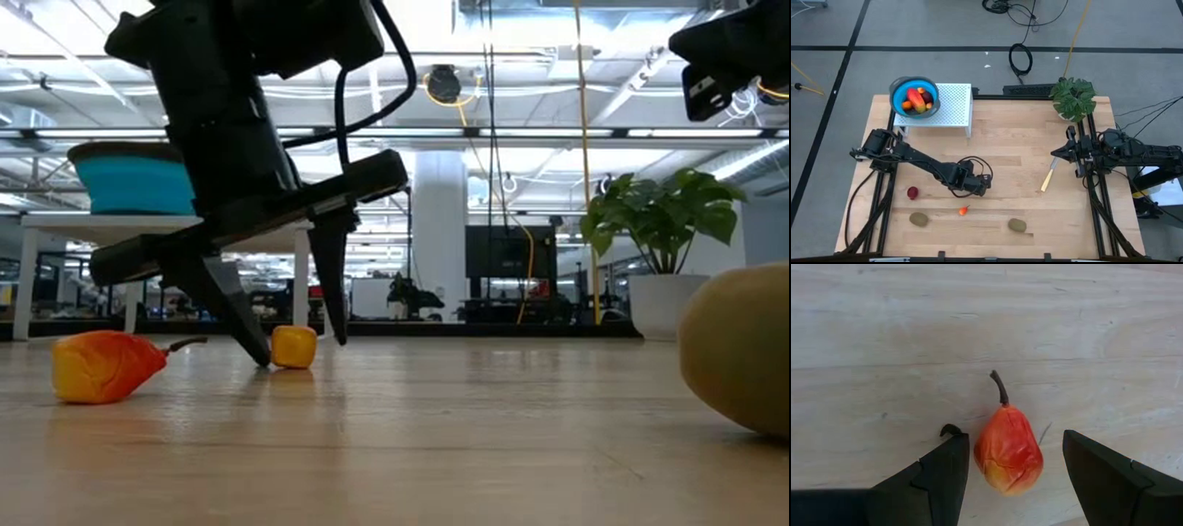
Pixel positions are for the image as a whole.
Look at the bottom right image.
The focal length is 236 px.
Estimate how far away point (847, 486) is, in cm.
9.5
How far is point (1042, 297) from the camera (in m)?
0.108
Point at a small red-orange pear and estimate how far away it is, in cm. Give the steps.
Position in the image: (1008, 449)
Edges: (974, 451), (1027, 419)
Size in pixels = sqrt((1027 - 974)^2 + (451 - 419)^2) = 62 px
Real size: about 2.6 cm
Distance from the camera = focal length * real size / size in pixels = 236 * 2.6 / 62 = 9.9 cm
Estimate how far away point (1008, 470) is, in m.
0.092
